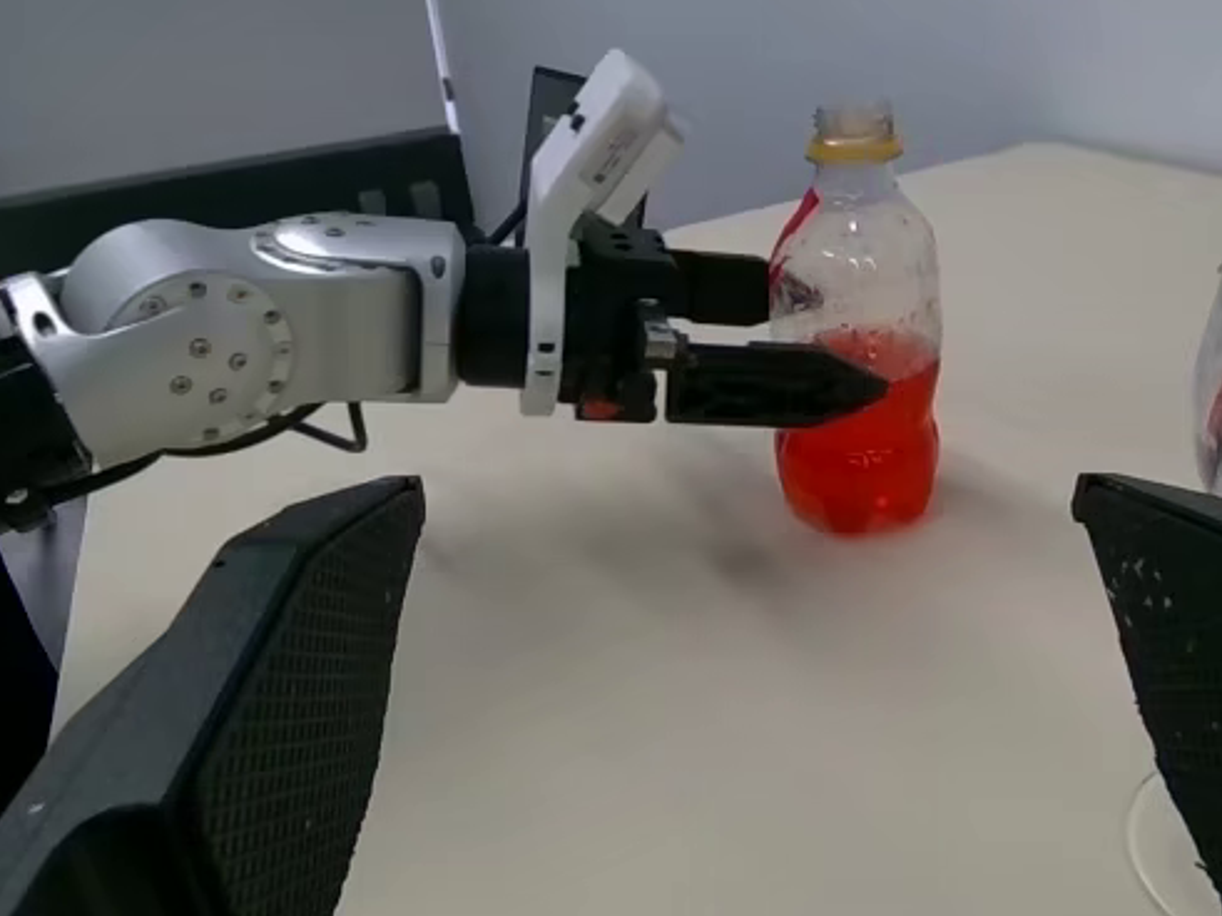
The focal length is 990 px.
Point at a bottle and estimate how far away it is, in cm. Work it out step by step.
Position in the image: (854, 277)
Opposite edges: (856, 105), (856, 533)
Apparent span = 533 - 105 = 428 px
True span ≈ 15.0 cm
Distance from the camera = focal length · true span / apparent span = 990 · 15.0 / 428 = 34.7 cm
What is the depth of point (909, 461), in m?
0.351
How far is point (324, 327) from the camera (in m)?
0.299
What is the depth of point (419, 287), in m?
0.308
